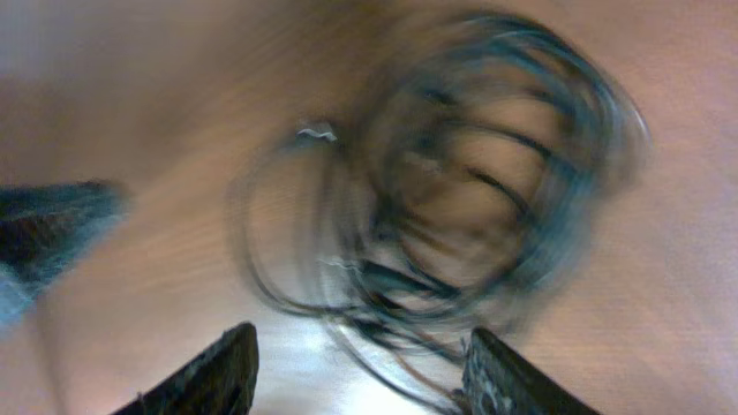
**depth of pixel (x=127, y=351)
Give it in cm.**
46.1 cm

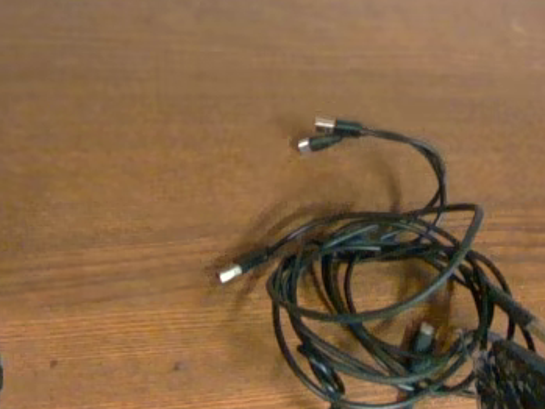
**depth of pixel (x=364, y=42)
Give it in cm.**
41.2 cm

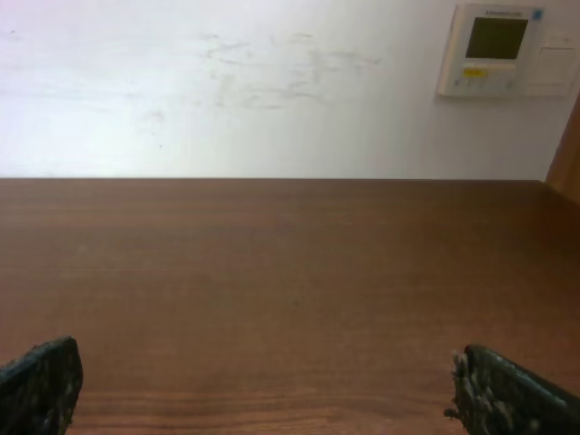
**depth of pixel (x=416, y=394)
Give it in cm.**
29.5 cm

